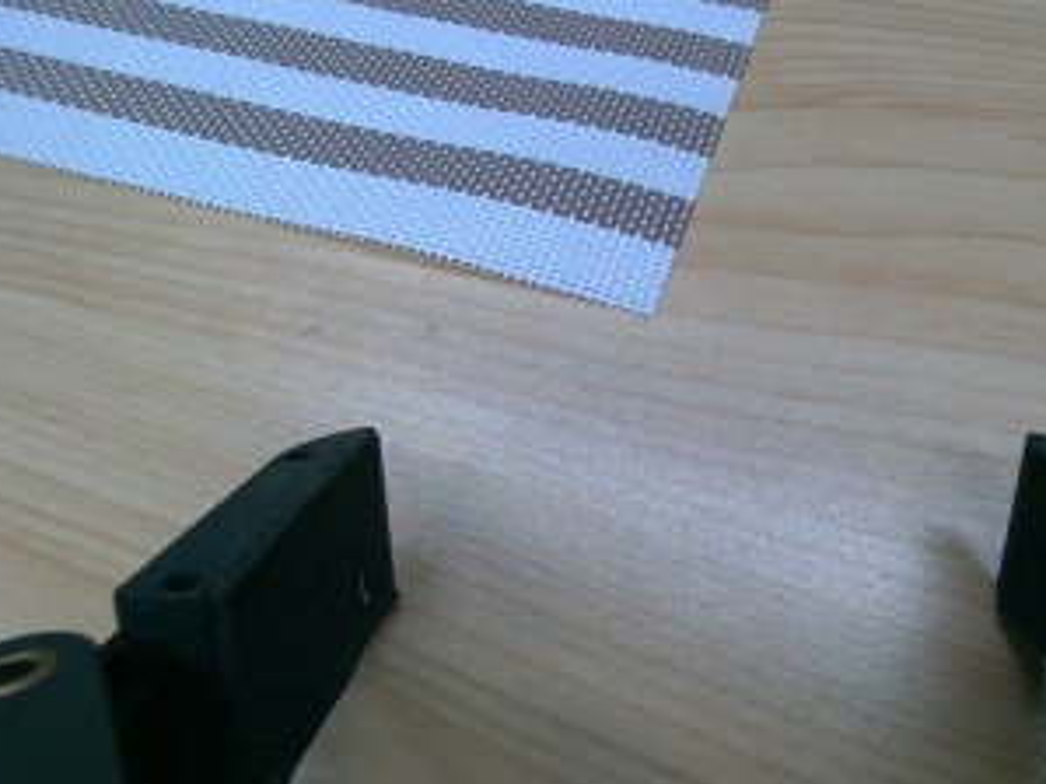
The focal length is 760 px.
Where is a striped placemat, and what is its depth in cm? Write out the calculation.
Location: (484, 131)
Edges: (8, 157), (708, 157)
Apparent size = 708 - 8 = 700 px
Physical size ≈ 13.0 cm
Distance from the camera = focal length * physical size / apparent size = 760 * 13.0 / 700 = 14.1 cm
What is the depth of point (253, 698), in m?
0.06
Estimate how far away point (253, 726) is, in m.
0.06
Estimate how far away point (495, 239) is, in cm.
13.0
